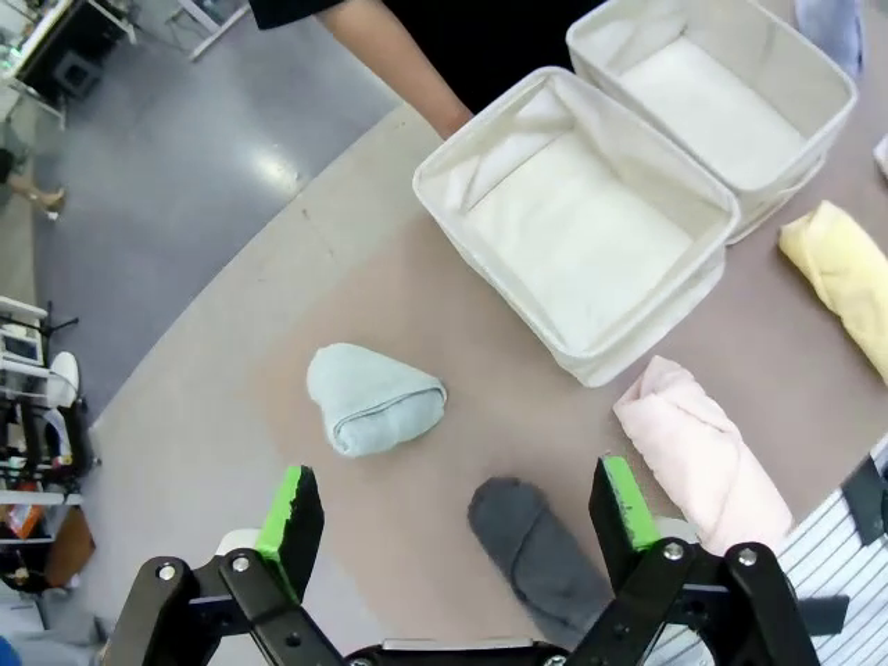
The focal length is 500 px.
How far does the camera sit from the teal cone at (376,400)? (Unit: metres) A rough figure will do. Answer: 0.50 metres
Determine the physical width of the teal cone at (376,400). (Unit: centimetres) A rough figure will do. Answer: 12 centimetres
